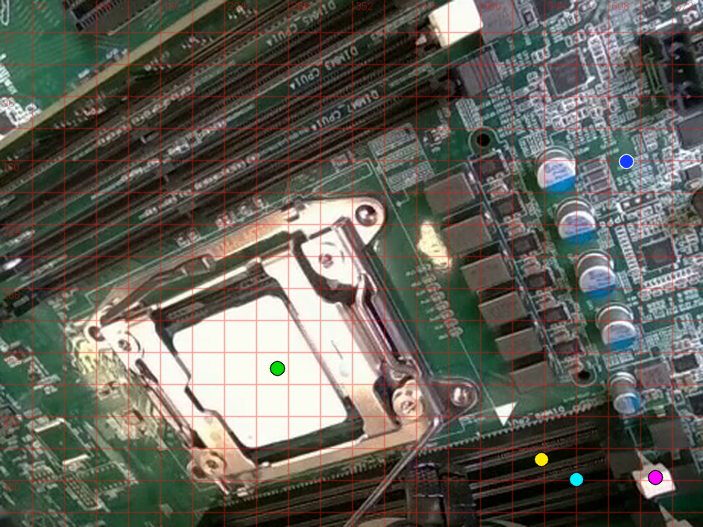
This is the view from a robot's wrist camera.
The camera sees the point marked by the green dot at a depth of 0.161 m.
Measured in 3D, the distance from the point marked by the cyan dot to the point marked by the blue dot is 0.088 m.
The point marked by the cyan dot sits 0.158 m from the camera.
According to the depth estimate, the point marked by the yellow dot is 0.159 m from the camera.
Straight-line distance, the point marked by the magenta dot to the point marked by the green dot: 0.099 m.
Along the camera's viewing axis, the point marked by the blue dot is 0.127 m out.
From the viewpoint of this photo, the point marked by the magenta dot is 0.135 m away.
